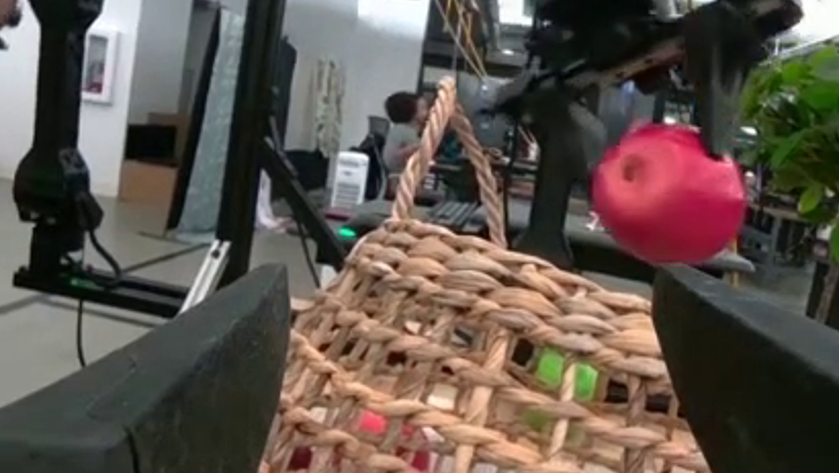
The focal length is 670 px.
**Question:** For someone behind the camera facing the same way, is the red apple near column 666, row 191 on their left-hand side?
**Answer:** no

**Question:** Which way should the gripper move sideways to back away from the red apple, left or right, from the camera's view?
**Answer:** left

